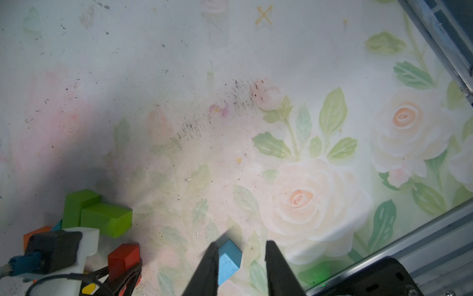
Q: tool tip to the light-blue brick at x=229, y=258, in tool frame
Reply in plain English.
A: Using the gripper's own axes, the move from the fingertips to the light-blue brick at x=229, y=258 is 1.1 cm to the left, 12.6 cm down and 7.3 cm forward.
